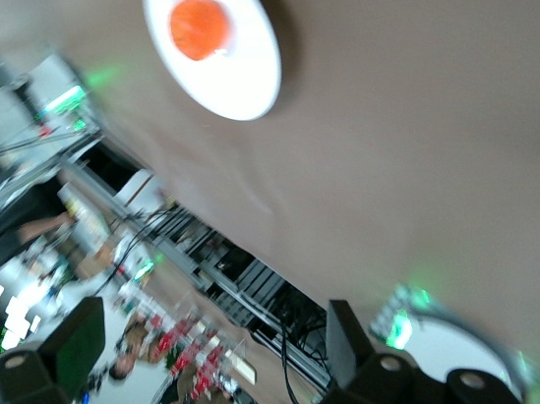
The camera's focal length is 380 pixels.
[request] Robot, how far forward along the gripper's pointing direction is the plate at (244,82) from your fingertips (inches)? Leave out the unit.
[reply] 13.7
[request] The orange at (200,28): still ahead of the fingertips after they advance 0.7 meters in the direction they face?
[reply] no
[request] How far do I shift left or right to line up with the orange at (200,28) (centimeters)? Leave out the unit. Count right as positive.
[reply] -3.8
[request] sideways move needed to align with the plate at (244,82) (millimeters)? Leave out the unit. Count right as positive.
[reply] 14
